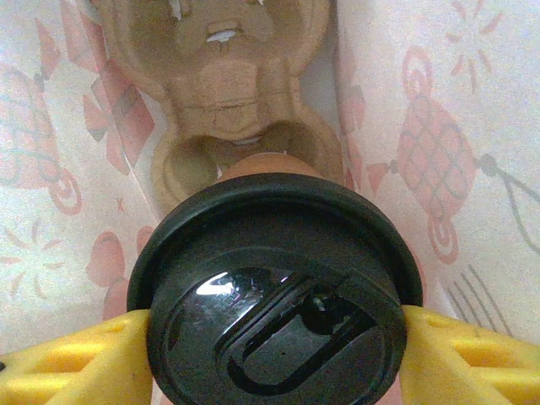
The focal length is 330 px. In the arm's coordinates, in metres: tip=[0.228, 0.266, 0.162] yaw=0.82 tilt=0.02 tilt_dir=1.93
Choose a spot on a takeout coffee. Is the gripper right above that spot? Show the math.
Takeout coffee: at (274, 278)
Spot straight below the gripper: (274, 327)
Gap right in the picture ~ 0.000 m
Gap up in the picture ~ 0.025 m
Picture right, in the arm's axes = (cos(yaw), sin(yaw)) = (cos(0.82), sin(0.82)) = (0.682, 0.731)
Picture up, in the arm's axes = (-sin(yaw), cos(yaw)) = (-0.731, 0.682)
Move = gap right * picture right + gap up * picture up = 0.000 * (0.682, 0.731) + 0.025 * (-0.731, 0.682) = (-0.018, 0.017) m
New position = tip + move = (0.228, 0.266) + (-0.018, 0.017) = (0.210, 0.283) m
Length of the move = sqrt((-0.018)**2 + 0.017**2) = 0.025 m
Lined up (within 0.02 m)? 0.025 >= 0.02, so no
